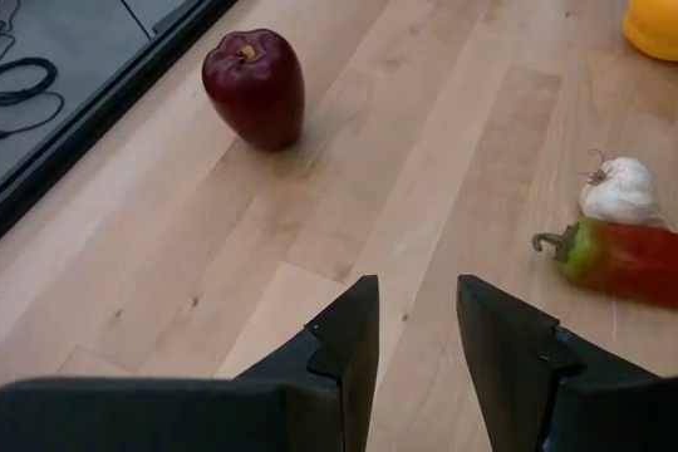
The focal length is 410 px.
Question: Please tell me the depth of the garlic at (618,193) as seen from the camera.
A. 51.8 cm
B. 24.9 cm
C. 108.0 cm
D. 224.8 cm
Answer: B

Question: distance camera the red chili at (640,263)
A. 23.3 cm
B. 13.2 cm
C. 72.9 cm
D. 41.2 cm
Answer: A

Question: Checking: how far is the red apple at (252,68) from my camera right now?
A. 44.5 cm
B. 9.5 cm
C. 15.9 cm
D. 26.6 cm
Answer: D

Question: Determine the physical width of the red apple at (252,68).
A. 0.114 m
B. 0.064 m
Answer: B

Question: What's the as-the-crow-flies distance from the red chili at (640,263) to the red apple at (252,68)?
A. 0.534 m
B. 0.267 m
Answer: B

